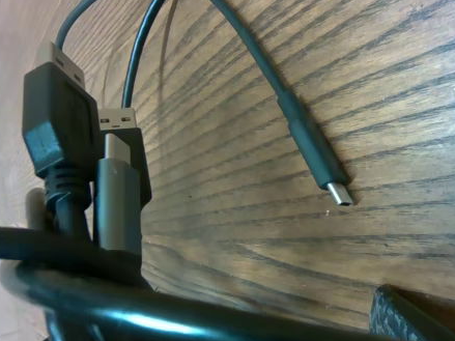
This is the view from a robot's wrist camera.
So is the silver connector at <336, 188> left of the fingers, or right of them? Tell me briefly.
I'd say right.
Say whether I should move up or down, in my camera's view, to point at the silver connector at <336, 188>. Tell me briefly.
Looks like up.
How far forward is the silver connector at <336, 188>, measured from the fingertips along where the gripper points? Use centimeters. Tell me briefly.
Estimated 2.1 centimetres.
